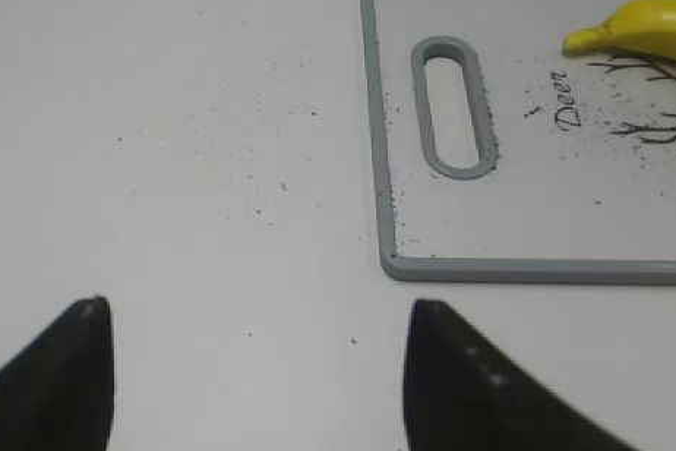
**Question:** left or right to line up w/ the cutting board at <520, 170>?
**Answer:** right

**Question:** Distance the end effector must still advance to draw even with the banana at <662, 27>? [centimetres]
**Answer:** 32

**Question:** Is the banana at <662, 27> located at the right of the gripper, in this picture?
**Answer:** yes

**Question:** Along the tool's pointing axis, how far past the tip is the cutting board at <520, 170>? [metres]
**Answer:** 0.27

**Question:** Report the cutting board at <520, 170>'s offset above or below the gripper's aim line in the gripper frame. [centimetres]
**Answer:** 7 down

